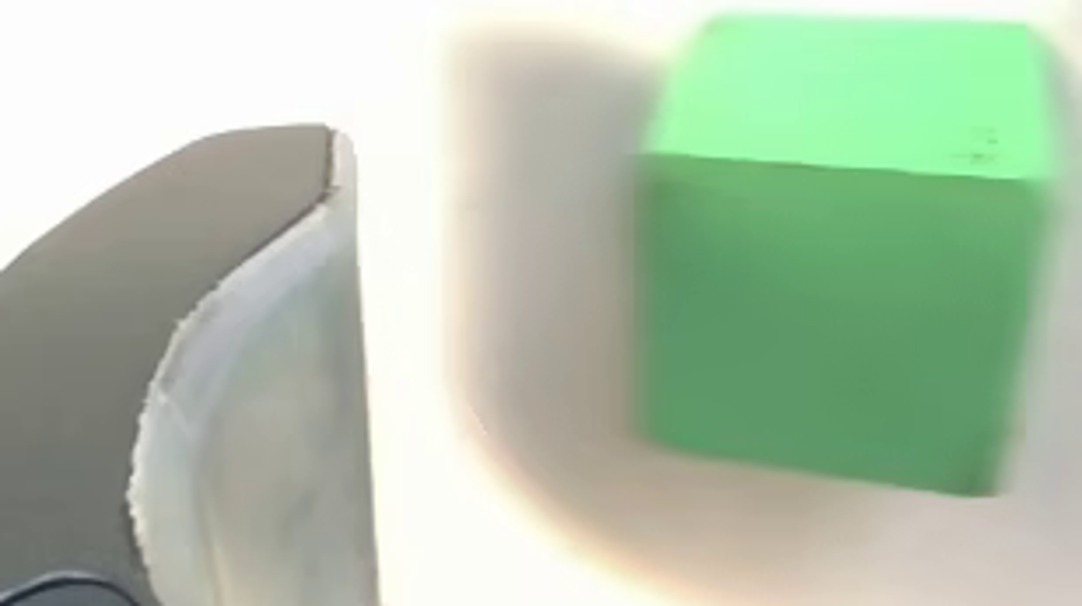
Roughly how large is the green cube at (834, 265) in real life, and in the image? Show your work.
Actual size ≈ 5.4 cm
Edge pixels: (808, 466), (868, 18)
Size in pixels = √((868 - 808)² + (466 - 18)²) = 452 px
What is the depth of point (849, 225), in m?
0.141
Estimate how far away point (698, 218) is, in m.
0.147
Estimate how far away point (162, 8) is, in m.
0.204
